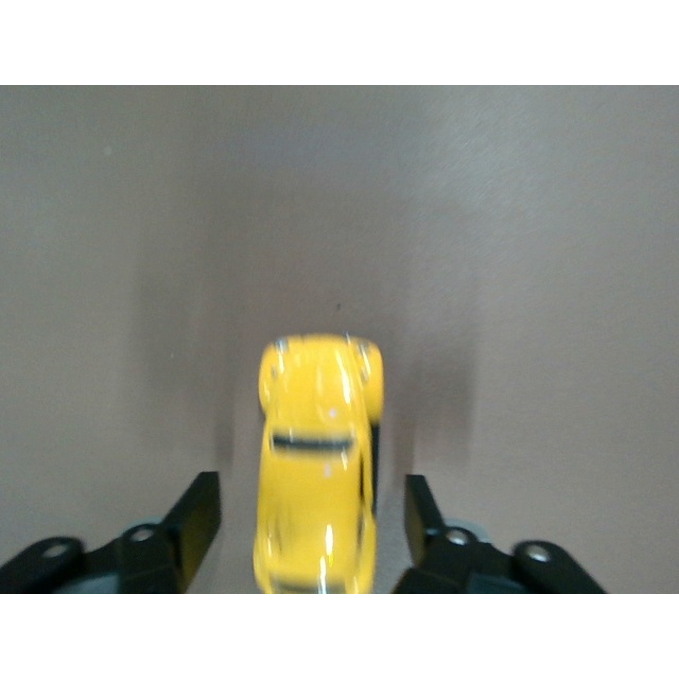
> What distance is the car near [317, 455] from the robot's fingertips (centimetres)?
4.0
